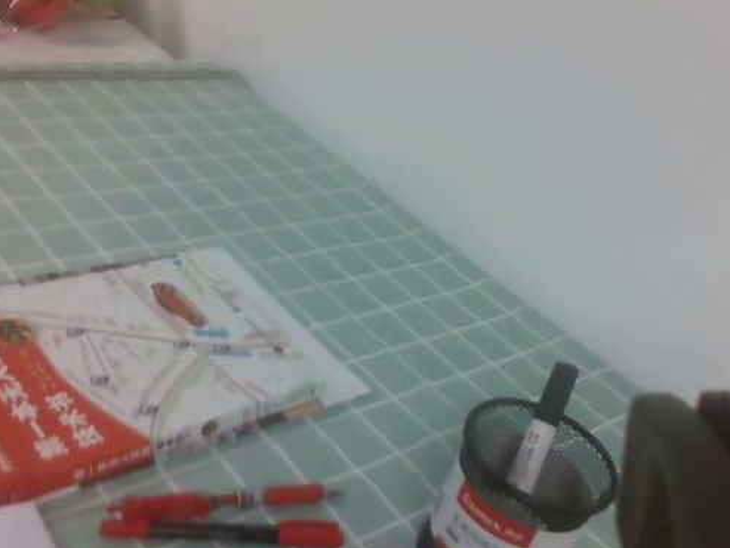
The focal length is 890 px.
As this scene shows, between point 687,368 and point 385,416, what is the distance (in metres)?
0.268

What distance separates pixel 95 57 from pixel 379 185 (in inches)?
16.35

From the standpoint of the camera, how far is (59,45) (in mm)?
1120

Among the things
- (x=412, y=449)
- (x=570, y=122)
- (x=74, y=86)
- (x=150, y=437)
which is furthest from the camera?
(x=74, y=86)

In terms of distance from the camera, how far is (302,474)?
56.9 centimetres

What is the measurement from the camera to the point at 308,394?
63.0cm

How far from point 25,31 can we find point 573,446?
912mm

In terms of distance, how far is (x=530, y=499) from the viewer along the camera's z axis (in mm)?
473

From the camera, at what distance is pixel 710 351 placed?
2.376 ft

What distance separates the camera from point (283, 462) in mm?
573

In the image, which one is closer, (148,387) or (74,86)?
(148,387)

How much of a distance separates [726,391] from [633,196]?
0.568 feet

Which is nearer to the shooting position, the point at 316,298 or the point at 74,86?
the point at 316,298

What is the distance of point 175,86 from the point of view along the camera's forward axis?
1.062 metres

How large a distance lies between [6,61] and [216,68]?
254mm

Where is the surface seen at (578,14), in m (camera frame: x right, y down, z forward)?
(0.179, -0.218, 0.766)

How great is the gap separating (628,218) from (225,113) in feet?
1.618

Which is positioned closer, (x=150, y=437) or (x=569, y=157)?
(x=150, y=437)

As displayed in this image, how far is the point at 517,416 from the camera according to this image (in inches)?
20.43

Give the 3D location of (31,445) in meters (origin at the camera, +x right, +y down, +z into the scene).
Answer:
(-0.191, 0.098, 0.508)

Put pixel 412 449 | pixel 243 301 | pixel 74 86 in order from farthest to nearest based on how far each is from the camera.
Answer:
pixel 74 86, pixel 243 301, pixel 412 449

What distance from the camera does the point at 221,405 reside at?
22.99 inches

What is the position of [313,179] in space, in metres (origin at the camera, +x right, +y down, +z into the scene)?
(-0.055, -0.100, 0.949)
